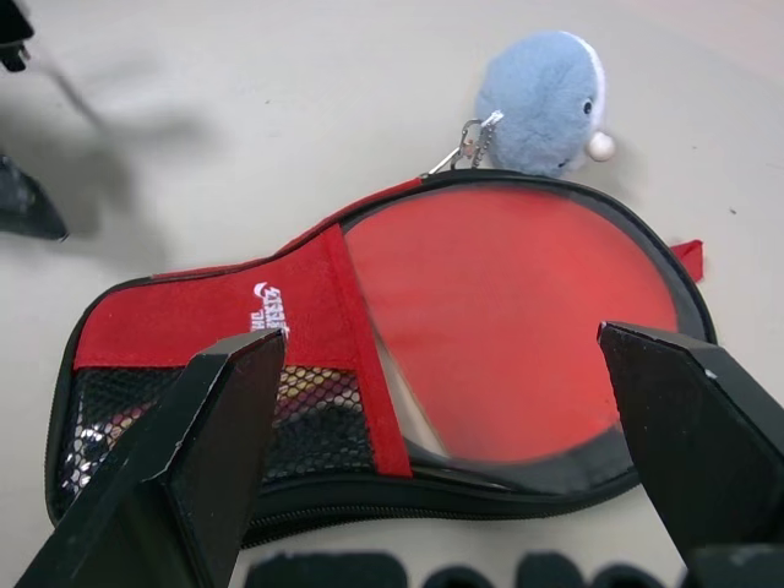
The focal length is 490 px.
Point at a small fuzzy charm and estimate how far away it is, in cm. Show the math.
Pixel: (545, 82)
Edge pixels: (524, 40), (564, 171)
Span in pixels = √((564 − 524)² + (171 − 40)²) = 137 px
True span ≈ 6.3 cm
Depth = focal length × true span / span in pixels = 490 × 6.3 / 137 = 22.5 cm
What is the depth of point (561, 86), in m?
0.211
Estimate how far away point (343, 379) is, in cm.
16.4
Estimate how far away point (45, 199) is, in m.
0.194
